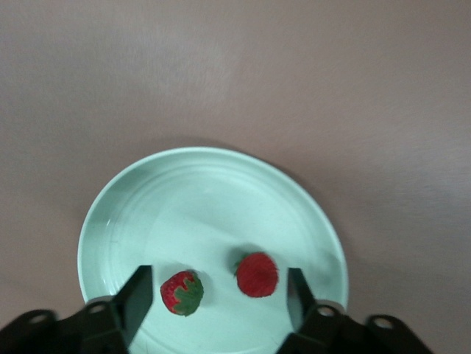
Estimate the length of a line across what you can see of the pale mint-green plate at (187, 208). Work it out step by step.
Physical span ~ 19.1 cm
Edges: (79, 250), (341, 250)
Apparent span = 341 - 79 = 262 px
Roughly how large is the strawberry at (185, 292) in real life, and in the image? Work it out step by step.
Physical span ~ 2.9 cm
Edges: (165, 304), (201, 284)
Apparent span = sqrt((201 - 165)**2 + (304 - 284)**2) = 41 px
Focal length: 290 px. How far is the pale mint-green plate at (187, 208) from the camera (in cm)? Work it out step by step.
Distance = focal length * physical span / apparent span = 290 * 19.1 / 262 = 21.1 cm
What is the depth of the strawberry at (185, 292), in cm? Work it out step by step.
Distance = focal length * physical span / apparent span = 290 * 2.9 / 41 = 20.5 cm
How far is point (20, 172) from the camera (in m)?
0.242
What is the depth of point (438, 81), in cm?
18.2
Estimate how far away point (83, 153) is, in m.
0.230
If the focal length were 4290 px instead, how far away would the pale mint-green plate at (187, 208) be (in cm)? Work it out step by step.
Distance = focal length * physical span / apparent span = 4290 * 19.1 / 262 = 312.7 cm
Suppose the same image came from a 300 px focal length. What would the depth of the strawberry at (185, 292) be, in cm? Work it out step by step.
Distance = focal length * physical span / apparent span = 300 * 2.9 / 41 = 21.2 cm
